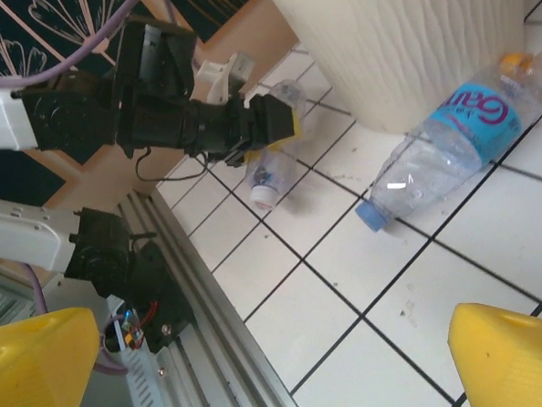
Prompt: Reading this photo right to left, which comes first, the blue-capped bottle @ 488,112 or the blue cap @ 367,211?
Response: the blue-capped bottle

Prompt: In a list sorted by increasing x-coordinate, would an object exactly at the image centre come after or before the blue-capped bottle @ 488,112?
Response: before

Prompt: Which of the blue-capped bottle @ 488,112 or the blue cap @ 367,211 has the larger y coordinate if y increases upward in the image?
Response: the blue-capped bottle

